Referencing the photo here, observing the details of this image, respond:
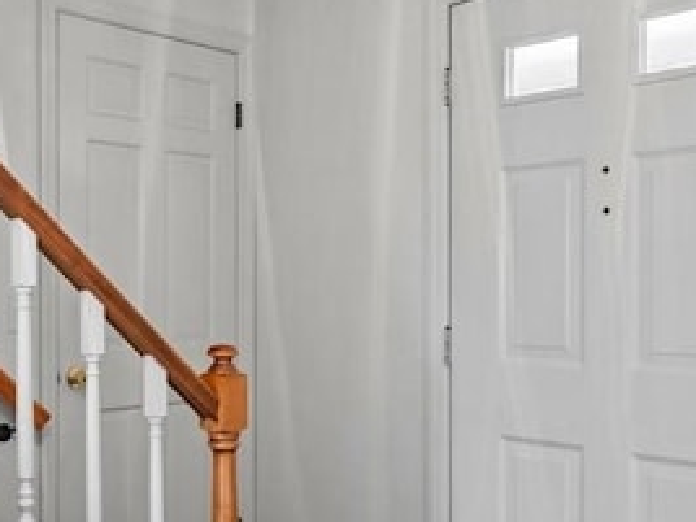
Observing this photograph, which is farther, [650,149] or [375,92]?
[375,92]

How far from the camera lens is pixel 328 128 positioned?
10.2 ft

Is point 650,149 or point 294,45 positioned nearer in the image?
point 650,149

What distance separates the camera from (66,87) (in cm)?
273

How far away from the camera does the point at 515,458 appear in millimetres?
2713

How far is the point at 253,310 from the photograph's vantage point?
3301 millimetres

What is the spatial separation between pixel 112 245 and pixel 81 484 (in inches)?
29.2

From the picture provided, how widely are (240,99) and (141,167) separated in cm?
51

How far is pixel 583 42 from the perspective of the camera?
2.60m

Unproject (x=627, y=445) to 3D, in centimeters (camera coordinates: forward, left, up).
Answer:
(252, -68, -47)

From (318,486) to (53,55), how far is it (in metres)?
1.63

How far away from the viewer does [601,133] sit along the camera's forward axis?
101 inches

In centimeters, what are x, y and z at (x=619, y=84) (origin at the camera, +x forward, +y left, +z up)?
(253, -66, 44)

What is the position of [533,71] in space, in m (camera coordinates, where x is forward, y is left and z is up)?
(2.70, -0.49, 0.51)

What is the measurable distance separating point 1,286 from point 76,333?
0.95ft

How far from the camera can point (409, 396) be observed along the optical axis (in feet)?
9.59

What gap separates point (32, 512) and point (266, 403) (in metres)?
1.65

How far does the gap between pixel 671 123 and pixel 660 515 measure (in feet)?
3.14

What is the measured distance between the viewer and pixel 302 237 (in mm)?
3192

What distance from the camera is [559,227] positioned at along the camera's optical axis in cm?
263

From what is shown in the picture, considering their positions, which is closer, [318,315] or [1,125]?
[1,125]
